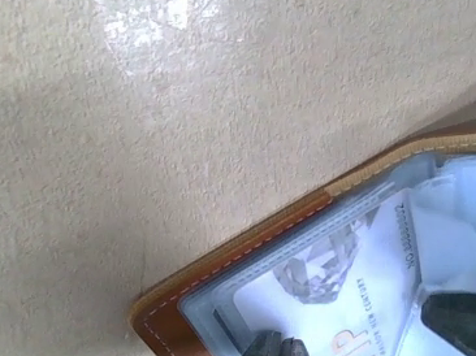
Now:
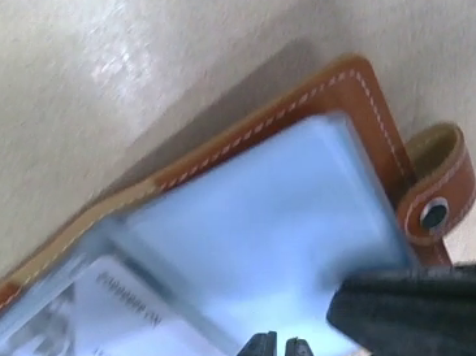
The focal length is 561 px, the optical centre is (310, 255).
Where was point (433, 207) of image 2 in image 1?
moved
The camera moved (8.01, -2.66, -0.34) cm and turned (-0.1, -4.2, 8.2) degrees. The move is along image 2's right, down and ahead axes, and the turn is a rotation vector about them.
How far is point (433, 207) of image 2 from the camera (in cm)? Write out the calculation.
In image 1: it moved, so can't triangulate
Depth by eye ≈ 14.8 cm
